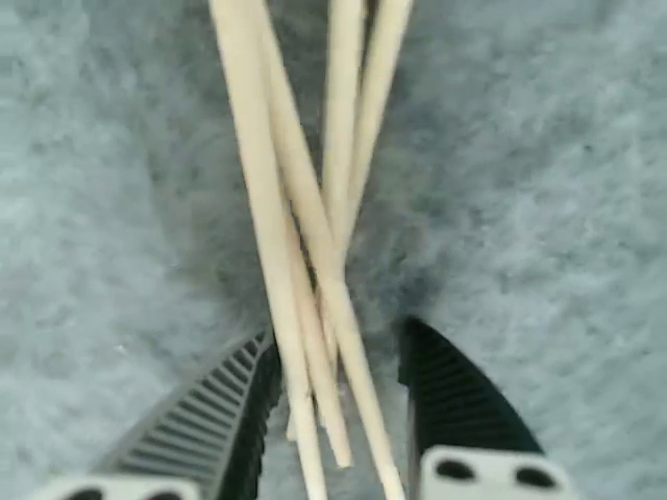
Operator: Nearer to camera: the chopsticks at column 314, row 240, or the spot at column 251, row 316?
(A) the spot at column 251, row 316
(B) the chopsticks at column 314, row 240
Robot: (B)
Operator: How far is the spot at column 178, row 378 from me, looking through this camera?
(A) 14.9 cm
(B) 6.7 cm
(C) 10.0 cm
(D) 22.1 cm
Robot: (A)
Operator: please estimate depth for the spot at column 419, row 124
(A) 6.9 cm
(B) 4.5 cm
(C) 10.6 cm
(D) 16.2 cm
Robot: (C)
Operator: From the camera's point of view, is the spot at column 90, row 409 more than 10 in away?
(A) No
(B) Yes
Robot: (A)
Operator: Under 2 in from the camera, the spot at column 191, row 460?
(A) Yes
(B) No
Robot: (B)
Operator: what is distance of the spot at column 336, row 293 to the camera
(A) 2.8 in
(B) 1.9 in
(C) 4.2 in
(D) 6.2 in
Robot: (C)
